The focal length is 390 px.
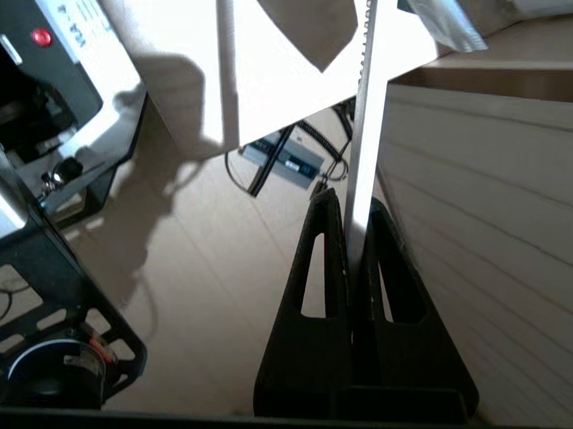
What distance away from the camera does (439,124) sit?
0.748 meters

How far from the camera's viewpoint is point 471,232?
852mm

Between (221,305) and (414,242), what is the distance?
657 mm

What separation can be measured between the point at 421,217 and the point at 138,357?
84.3cm

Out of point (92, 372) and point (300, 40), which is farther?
point (92, 372)

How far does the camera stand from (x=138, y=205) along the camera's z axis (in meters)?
1.052

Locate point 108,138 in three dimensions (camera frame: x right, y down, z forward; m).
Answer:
(-0.319, -0.138, 0.716)

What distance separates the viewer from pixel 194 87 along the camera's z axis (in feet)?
0.842

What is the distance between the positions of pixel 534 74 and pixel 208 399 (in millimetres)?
1415

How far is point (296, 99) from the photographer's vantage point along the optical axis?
0.906ft

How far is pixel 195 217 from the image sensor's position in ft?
3.643

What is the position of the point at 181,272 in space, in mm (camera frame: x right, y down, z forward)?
(-309, 171, 1160)

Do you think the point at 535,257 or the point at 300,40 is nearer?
the point at 300,40

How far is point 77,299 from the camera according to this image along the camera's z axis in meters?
0.430

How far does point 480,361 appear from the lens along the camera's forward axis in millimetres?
1254

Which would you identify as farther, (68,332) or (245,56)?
(68,332)

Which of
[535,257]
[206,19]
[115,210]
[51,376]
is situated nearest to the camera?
[206,19]

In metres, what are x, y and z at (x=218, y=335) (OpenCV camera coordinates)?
(-0.222, 0.395, 1.275)

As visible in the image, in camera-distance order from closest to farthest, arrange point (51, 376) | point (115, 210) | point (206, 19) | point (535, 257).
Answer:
point (206, 19) → point (51, 376) → point (535, 257) → point (115, 210)

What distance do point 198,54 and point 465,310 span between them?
1.154 m

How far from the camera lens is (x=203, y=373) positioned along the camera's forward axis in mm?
1308

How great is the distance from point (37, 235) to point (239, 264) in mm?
831

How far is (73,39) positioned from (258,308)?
90.9 cm
